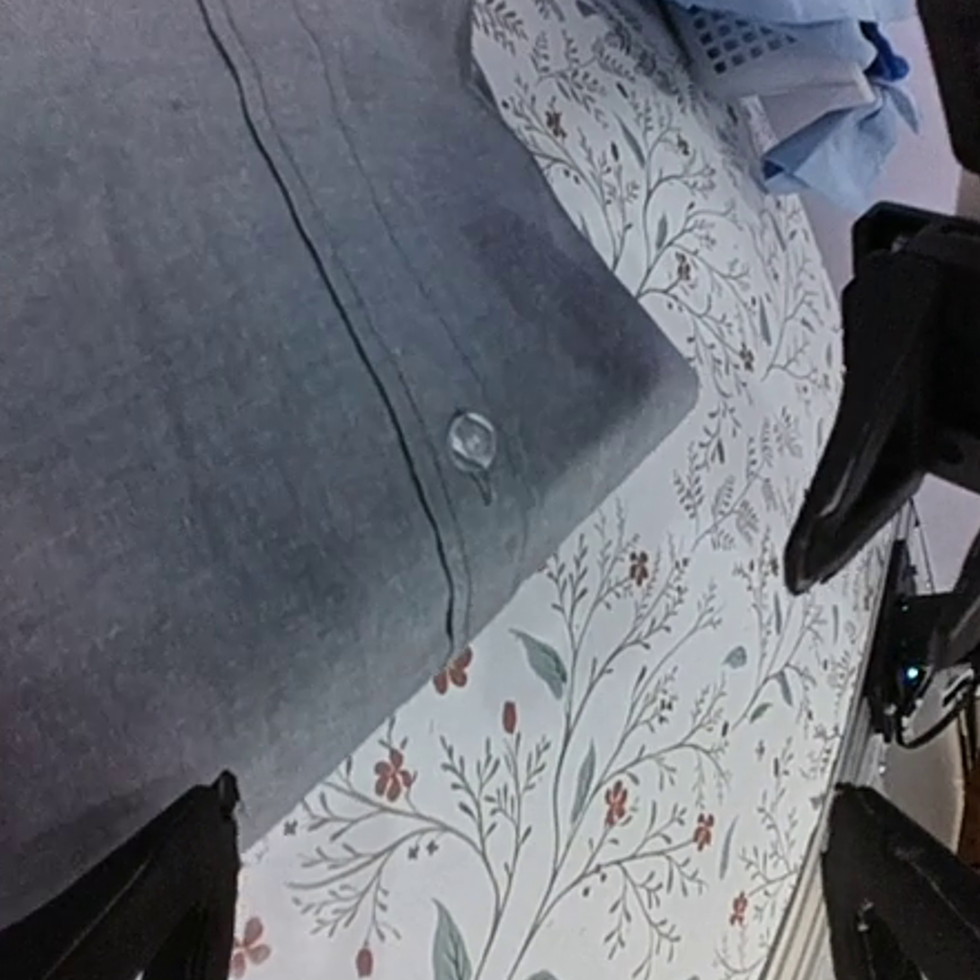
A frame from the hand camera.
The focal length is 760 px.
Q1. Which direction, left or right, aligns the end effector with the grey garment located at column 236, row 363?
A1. left

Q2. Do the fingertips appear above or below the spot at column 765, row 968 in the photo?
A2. above

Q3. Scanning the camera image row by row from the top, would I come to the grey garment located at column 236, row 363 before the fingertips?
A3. yes

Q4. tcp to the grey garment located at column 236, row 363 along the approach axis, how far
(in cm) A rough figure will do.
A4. 6 cm

